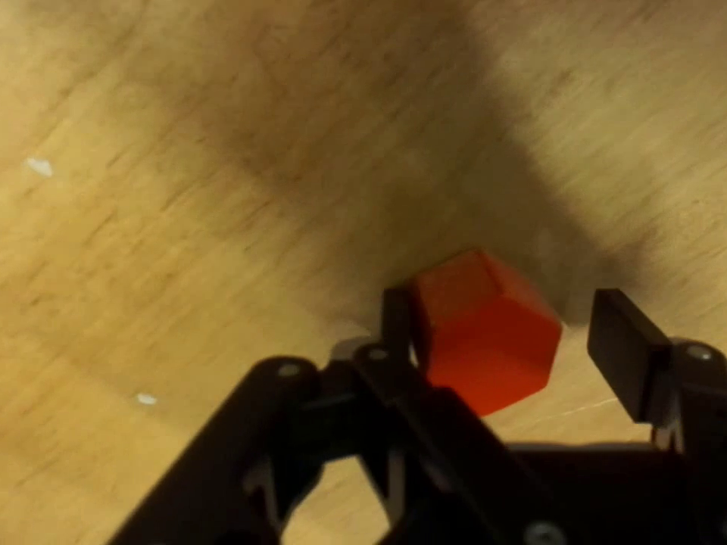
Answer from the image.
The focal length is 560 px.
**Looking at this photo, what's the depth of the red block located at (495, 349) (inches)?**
I'd estimate 5.3 inches.

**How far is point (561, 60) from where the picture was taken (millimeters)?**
135 millimeters.

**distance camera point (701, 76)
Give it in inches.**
It's about 5.5 inches away.

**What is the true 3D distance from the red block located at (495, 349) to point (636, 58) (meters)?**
0.082 meters or so.

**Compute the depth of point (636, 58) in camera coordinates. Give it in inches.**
Point (636, 58) sits about 5.4 inches away.

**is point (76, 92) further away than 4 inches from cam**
Yes.

